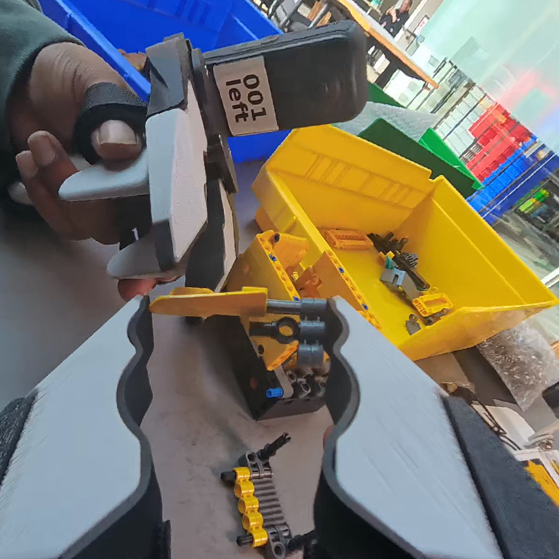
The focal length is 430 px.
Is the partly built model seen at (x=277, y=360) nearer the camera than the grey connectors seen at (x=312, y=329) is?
nope
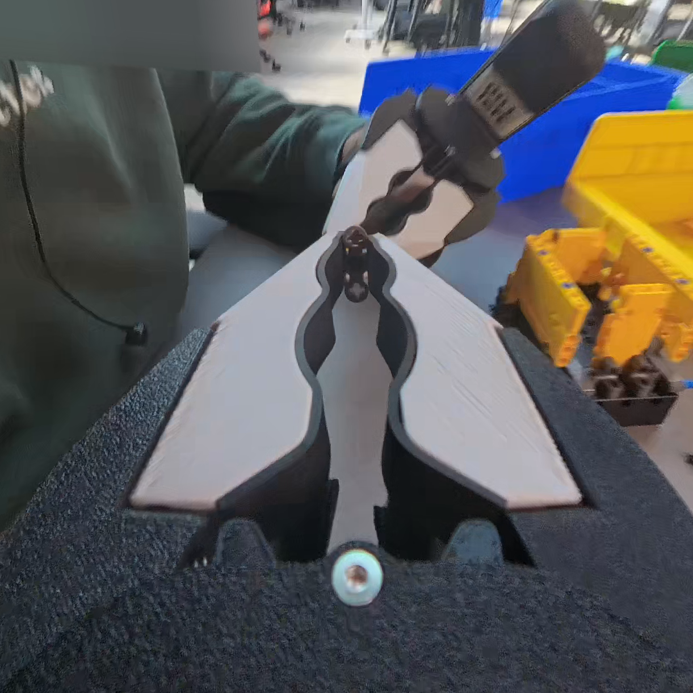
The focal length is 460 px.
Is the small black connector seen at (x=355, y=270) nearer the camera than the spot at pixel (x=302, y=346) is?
nope
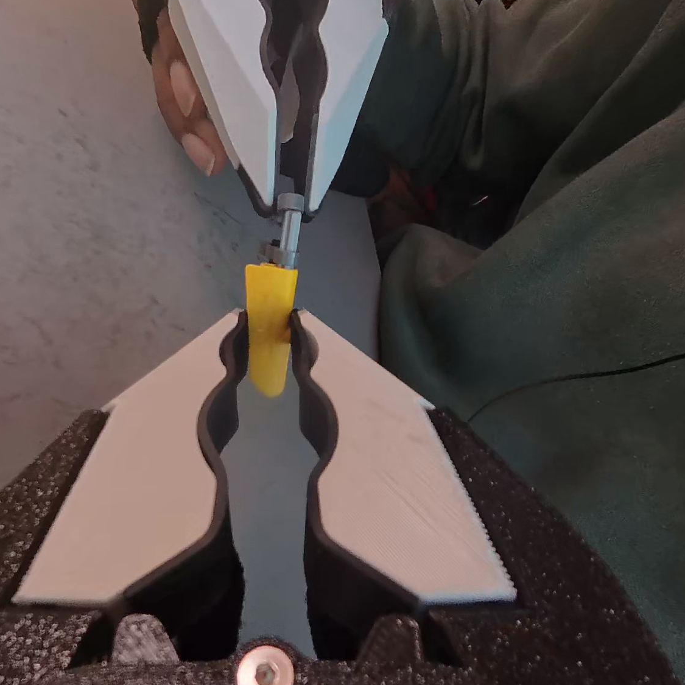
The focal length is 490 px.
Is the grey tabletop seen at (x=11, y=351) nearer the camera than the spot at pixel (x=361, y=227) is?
yep
